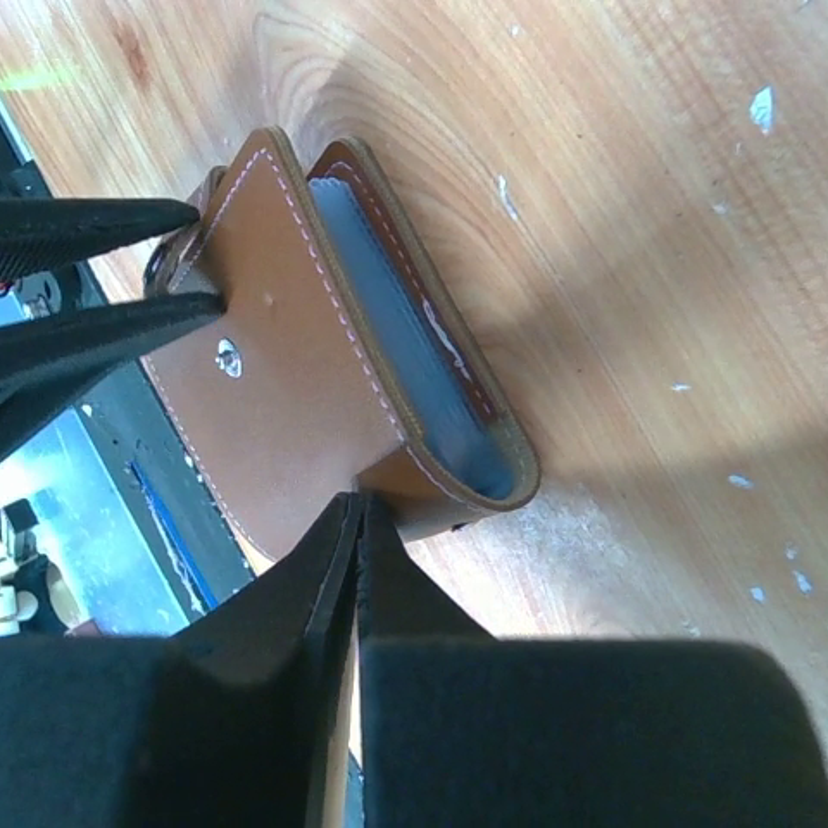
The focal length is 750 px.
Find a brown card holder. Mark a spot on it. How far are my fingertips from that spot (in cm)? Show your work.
Where the fingertips would meet: pixel (360, 507), depth ≈ 14.9 cm
Brown card holder: pixel (302, 426), depth ≈ 14.7 cm
Forward = object depth - fingertip depth = 14.7 - 14.9 = -0.2 cm
Right of the fingertips ≈ -1.1 cm
Down from the fingertips ≈ -1.6 cm
Total distance = √(forward² + right² + down²) = √((-0.2)² + (-1.1)² + (-1.6)²) = 2.0 cm
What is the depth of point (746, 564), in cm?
10.5
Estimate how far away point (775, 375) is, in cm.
9.1
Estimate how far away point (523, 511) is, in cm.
14.0
